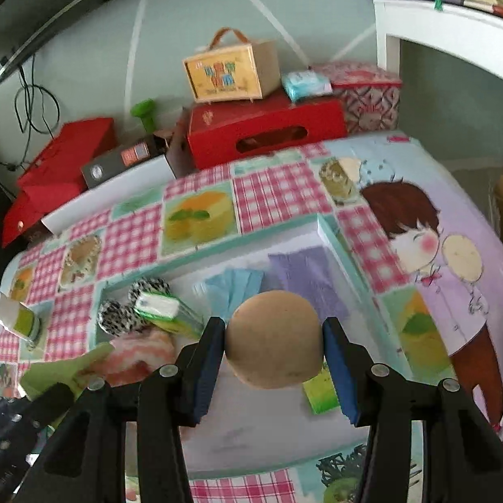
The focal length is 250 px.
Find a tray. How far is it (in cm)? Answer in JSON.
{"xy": [252, 431], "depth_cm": 18.3}
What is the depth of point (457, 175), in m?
0.892
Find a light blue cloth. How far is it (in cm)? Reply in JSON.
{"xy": [228, 289], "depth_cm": 23.9}
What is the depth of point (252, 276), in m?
0.251
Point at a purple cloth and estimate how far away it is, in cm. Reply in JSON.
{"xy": [303, 272], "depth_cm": 24.6}
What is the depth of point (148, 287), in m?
0.260
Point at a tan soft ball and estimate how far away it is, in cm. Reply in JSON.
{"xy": [273, 336], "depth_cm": 10.7}
